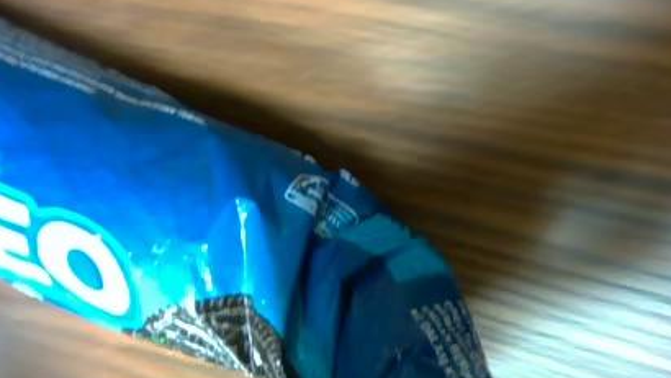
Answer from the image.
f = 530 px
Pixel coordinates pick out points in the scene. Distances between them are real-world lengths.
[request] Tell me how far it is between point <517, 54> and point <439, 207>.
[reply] 3.0 cm
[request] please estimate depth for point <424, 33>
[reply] 7.6 cm
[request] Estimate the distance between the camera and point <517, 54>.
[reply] 7.1 cm
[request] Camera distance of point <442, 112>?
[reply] 8.1 cm
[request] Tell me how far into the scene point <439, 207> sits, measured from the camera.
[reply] 9.1 cm
